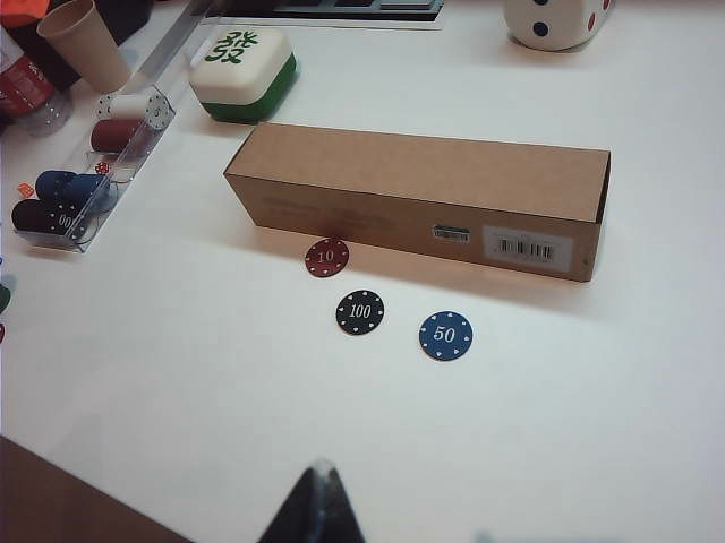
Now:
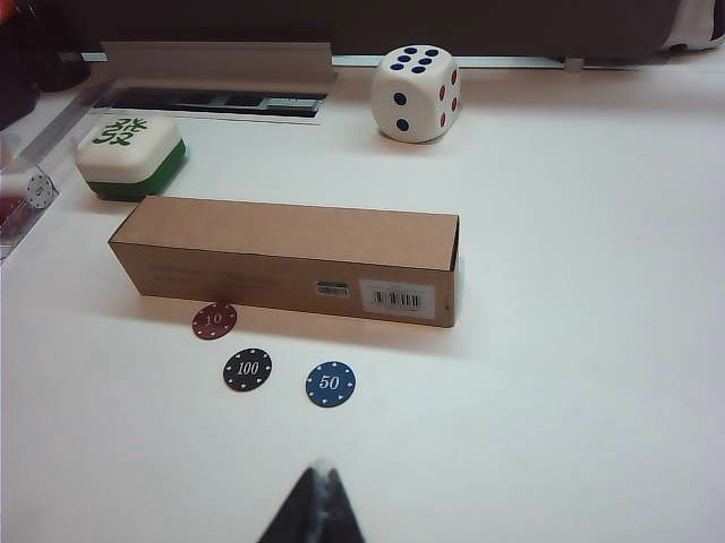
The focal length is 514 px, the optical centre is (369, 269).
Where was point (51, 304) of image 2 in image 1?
[174, 231]
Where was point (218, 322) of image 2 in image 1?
[330, 260]
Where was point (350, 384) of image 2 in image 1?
[467, 338]
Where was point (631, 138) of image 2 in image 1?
out of view
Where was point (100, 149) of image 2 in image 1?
[212, 68]
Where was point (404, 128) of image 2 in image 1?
[543, 33]
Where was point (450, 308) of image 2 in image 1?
[589, 262]
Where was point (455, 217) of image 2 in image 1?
[606, 154]
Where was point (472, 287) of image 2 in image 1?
[616, 235]
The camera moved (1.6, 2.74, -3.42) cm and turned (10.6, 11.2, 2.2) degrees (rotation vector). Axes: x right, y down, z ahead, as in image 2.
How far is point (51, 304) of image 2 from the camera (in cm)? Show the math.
In image 1: (174, 231)
Lens distortion: small
With the camera's turn undone = (174, 231) rotated by (-10.6, -11.2, -2.2) degrees = (47, 338)
Shift in y = 338 - 304 = 34 px
Pixels from centre = 338 - 269 = 69 px
Depth = (focal length * move down - pixels from centre * move ahead) / shift = (514 * 2.74 - 69 * (-3.42)) / 34 = (1408.36 - (-235.98)) / 34 = 1644.34 / 34 = 48.4 cm
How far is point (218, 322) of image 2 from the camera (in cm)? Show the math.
In image 1: (330, 260)
Lens distortion: small
With the camera's turn undone = (330, 260) rotated by (-10.6, -11.2, -2.2) degrees = (226, 361)
Shift in y = 361 - 322 = 39 px
Pixels from centre = 361 - 269 = 92 px
Depth = (focal length * move down - pixels from centre * move ahead) / shift = (514 * 2.74 - 92 * (-3.42)) / 39 = (1408.36 - (-314.64)) / 39 = 1723 / 39 = 44.2 cm
